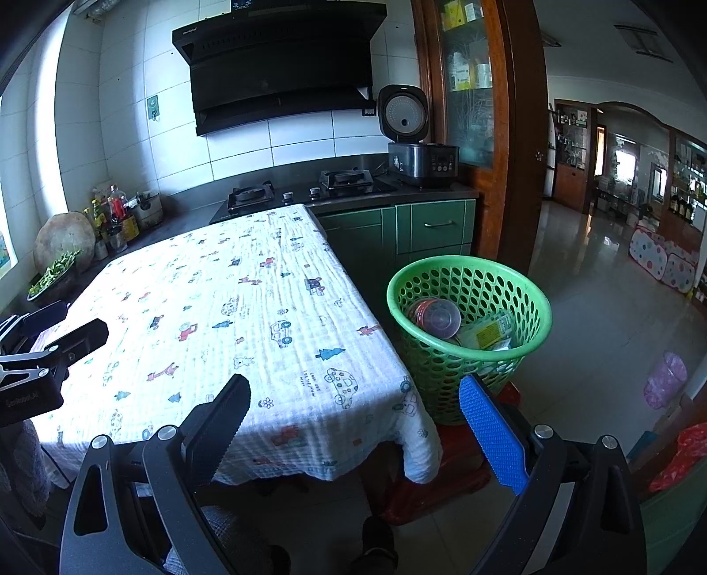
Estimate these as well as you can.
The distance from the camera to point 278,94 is 0.99m.
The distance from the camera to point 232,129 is 1.06m.
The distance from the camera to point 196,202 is 1.19m.
